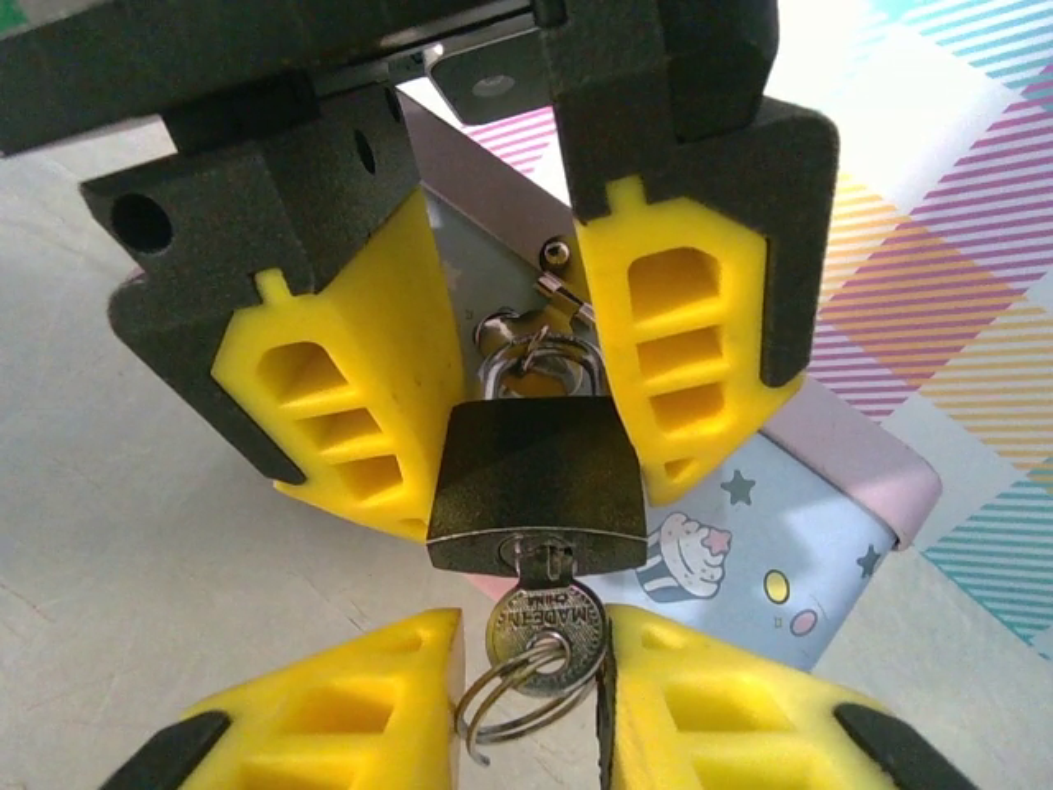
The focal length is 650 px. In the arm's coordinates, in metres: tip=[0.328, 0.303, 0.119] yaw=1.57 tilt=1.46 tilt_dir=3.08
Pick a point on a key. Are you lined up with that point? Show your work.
Key: pixel (552, 634)
Spot straight below the gripper: (529, 641)
Gap right in the picture: about -0.002 m
Gap up in the picture: about -0.005 m
Picture right, in the arm's axes = (cos(yaw), sin(yaw)) = (cos(1.57), sin(1.57)) = (0.001, 1.000)
Picture up, in the arm's axes = (-sin(yaw), cos(yaw)) = (-1.000, 0.001)
Move = gap right * picture right + gap up * picture up = -0.002 * (0.001, 1.000) + (-0.005) * (-1.000, 0.001) = (0.005, -0.002) m
Goal = tip + move = (0.328, 0.303) + (0.005, -0.002) = (0.333, 0.301) m
Distance to move = sqrt(0.005^2 + (-0.002)^2) = 0.005 m
Lined up (within 0.02 m)? 0.005 < 0.02, so yes
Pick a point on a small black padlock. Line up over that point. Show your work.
Small black padlock: pixel (535, 486)
Spot straight below the gripper: (529, 641)
Gap right in the picture: about -0.008 m
Gap up in the picture: about 0.012 m
Picture right, in the arm's axes = (cos(yaw), sin(yaw)) = (cos(1.57), sin(1.57)) = (0.001, 1.000)
Picture up, in the arm's axes = (-sin(yaw), cos(yaw)) = (-1.000, 0.001)
Move = gap right * picture right + gap up * picture up = -0.008 * (0.001, 1.000) + 0.012 * (-1.000, 0.001) = (-0.012, -0.008) m
Goal = tip + move = (0.328, 0.303) + (-0.012, -0.008) = (0.316, 0.295) m
Distance to move = sqrt((-0.012)^2 + (-0.008)^2) = 0.014 m
Lined up before moving (within 0.02 m)? 0.014 < 0.02, so yes
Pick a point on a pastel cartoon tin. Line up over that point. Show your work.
Pastel cartoon tin: pixel (774, 560)
Spot straight below the gripper: (529, 641)
Gap right in the picture: about 0.048 m
Gap up in the picture: about 0.027 m
Picture right, in the arm's axes = (cos(yaw), sin(yaw)) = (cos(1.57), sin(1.57)) = (0.001, 1.000)
Picture up, in the arm's axes = (-sin(yaw), cos(yaw)) = (-1.000, 0.001)
Move = gap right * picture right + gap up * picture up = 0.048 * (0.001, 1.000) + 0.027 * (-1.000, 0.001) = (-0.027, 0.048) m
Goal = tip + move = (0.328, 0.303) + (-0.027, 0.048) = (0.301, 0.351) m
Distance to move = sqrt((-0.027)^2 + 0.048^2) = 0.055 m
Lined up before moving (within 0.02 m)? 0.055 >= 0.02, so no
